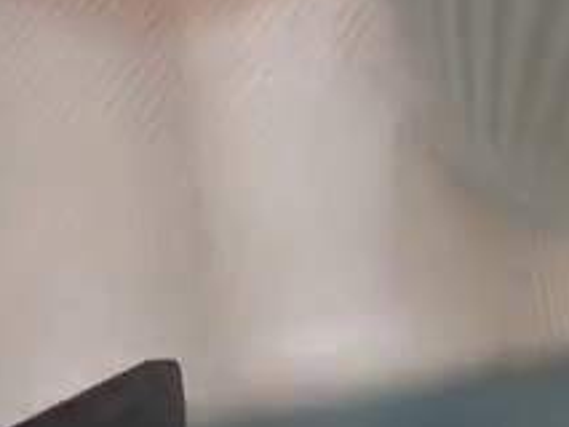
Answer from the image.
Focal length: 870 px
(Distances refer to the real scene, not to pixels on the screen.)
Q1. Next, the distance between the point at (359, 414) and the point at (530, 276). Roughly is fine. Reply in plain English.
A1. distance from the point at (359, 414) to the point at (530, 276) is roughly 4 centimetres

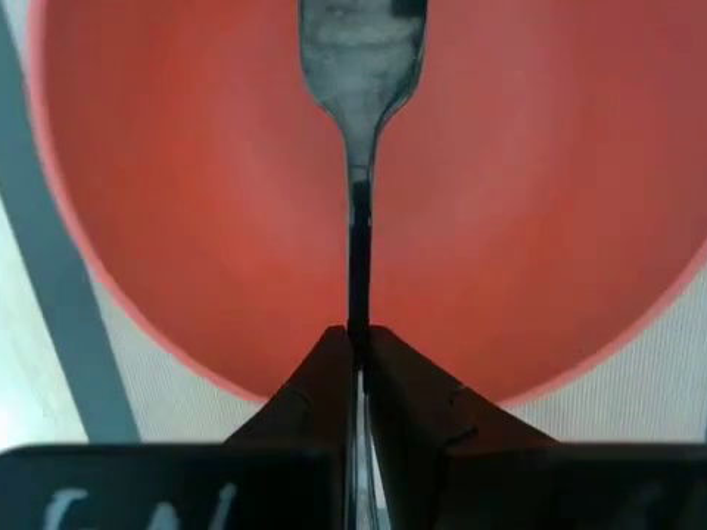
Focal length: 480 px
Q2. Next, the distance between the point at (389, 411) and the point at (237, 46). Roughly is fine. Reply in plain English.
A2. distance from the point at (389, 411) to the point at (237, 46) is roughly 12 centimetres

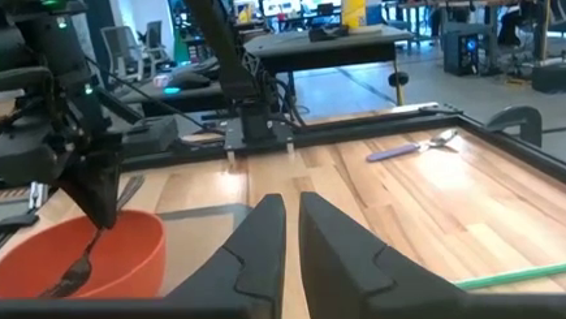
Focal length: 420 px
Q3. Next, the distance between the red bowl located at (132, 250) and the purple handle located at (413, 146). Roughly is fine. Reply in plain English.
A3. distance from the red bowl located at (132, 250) to the purple handle located at (413, 146) is roughly 48 centimetres

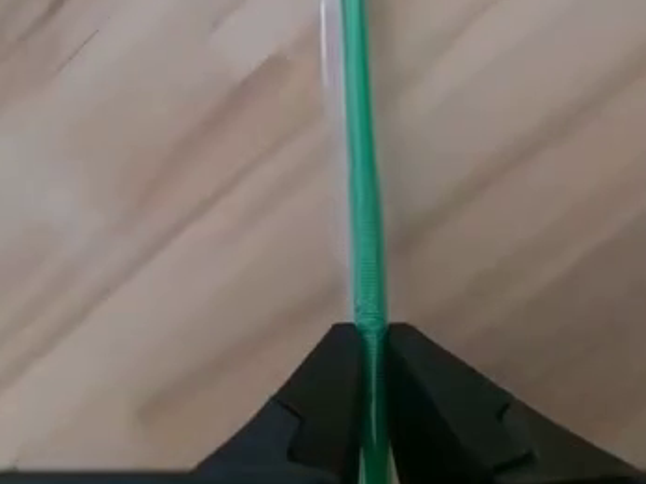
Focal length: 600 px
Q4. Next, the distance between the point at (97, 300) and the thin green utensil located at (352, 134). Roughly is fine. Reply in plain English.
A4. distance from the point at (97, 300) to the thin green utensil located at (352, 134) is roughly 8 centimetres

